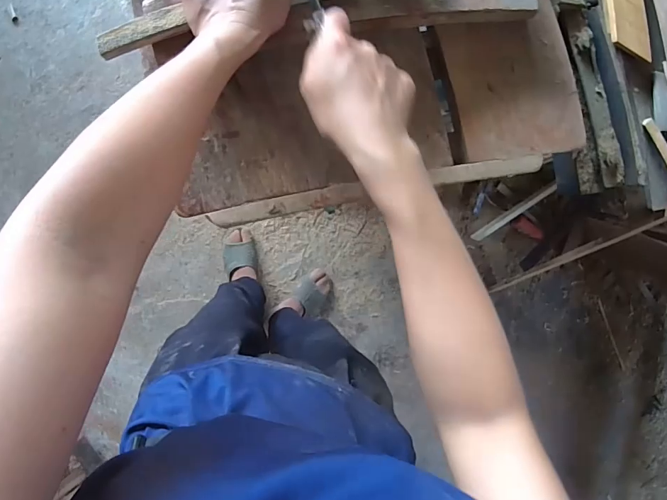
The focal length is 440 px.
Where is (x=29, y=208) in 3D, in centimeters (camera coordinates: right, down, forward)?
(-12.6, -2.2, 15.0)

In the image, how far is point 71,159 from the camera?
0.558ft

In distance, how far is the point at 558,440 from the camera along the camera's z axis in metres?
1.47

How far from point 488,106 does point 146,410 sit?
0.45 meters

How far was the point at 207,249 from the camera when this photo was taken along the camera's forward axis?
1.21 m

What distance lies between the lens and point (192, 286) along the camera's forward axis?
1202 millimetres

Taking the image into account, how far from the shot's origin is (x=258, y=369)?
1.259 feet

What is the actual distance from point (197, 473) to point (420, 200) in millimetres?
217

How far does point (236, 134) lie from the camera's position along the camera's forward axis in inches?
15.70

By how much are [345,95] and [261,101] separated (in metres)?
0.13

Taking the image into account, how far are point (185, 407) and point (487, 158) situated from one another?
1.269ft

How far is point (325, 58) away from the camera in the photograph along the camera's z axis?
0.30 meters

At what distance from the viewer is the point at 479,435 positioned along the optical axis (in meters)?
0.27

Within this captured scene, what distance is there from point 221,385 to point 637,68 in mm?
727

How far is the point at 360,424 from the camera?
37.9cm

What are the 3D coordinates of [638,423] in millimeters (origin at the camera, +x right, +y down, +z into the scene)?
(1449, 736, 1547)

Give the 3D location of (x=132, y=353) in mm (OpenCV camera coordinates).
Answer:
(-604, 302, 1190)
